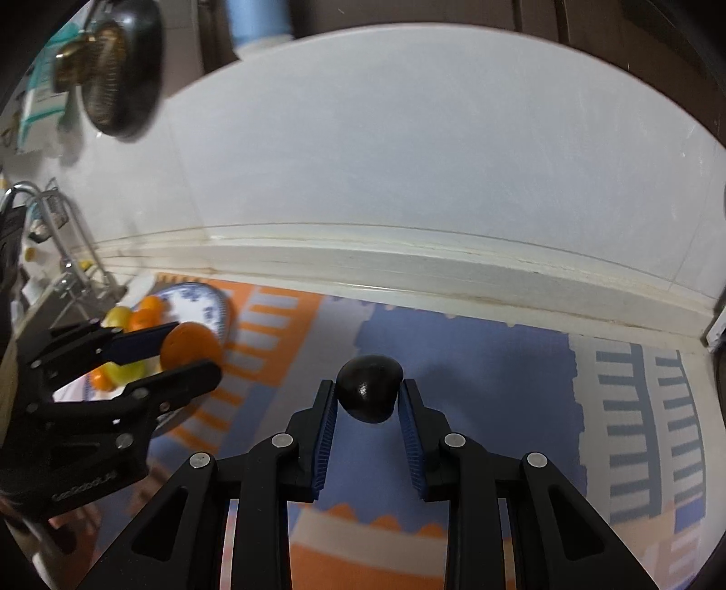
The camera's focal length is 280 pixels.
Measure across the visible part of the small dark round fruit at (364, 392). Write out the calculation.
Real size ~ 3.0 cm
Edge pixels: (357, 418), (377, 354)
Size in pixels = sqrt((377 - 357)**2 + (418 - 354)**2) = 67 px
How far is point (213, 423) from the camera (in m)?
0.183
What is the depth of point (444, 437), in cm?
7.9
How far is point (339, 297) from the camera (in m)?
0.269
